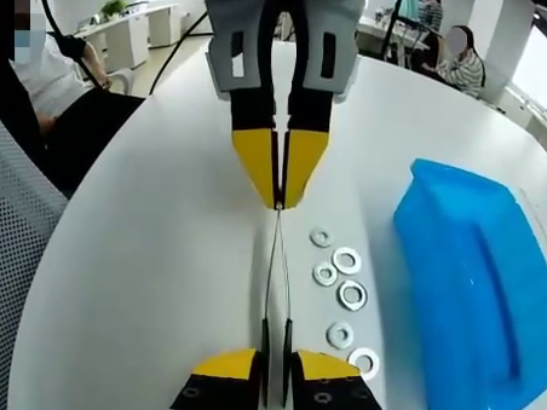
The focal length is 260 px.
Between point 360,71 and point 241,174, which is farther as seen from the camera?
point 360,71

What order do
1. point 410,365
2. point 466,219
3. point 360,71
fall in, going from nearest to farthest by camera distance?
point 410,365 < point 466,219 < point 360,71

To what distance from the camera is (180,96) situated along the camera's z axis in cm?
29.9

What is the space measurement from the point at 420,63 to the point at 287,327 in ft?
7.688

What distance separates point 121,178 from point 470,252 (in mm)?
305

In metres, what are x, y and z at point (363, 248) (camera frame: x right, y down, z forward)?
(0.062, 0.029, 0.165)

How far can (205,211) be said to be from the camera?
0.575 ft

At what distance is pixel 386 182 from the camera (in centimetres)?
21.6

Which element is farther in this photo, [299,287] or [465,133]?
[465,133]

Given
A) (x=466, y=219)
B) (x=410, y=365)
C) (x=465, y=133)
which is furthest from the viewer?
(x=465, y=133)

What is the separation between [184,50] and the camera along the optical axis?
289.9 centimetres

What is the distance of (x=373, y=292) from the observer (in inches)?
5.66

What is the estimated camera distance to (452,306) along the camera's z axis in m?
0.102

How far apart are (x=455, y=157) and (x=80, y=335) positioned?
0.419 meters

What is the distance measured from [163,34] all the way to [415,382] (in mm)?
4266

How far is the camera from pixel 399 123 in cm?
30.4

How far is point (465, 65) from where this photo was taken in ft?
4.259

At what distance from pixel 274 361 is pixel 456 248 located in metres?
0.112

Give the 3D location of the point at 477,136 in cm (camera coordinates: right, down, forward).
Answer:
(37.4, -14.3, 35.3)

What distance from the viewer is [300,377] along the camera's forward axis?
0.248 ft

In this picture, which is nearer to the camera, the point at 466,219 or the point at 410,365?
the point at 410,365

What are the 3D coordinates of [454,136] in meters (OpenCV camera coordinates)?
(0.282, -0.119, 0.321)

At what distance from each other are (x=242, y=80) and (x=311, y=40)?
0.041m
